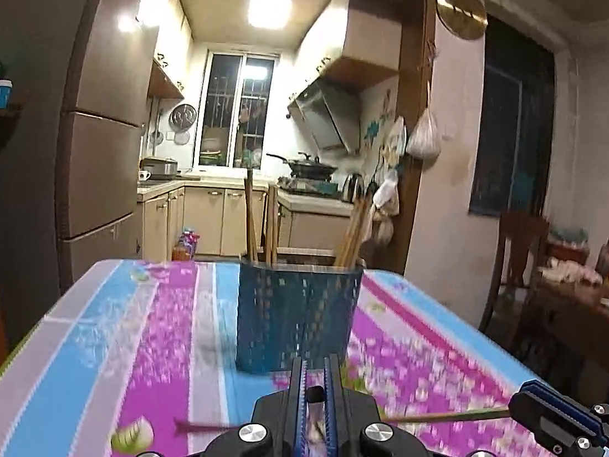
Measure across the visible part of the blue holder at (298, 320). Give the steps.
True size: about 14.0 cm
Edges: (236, 317), (350, 325)
Apparent size = sqrt((350 - 236)^2 + (325 - 317)^2) = 114 px
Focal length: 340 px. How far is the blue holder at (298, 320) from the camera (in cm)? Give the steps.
Depth = focal length * true size / apparent size = 340 * 14.0 / 114 = 41.8 cm
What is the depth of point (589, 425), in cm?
11.4
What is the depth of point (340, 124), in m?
2.323
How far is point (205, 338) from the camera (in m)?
0.470
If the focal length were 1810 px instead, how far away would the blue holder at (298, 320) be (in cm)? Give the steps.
Depth = focal length * true size / apparent size = 1810 * 14.0 / 114 = 222.3 cm
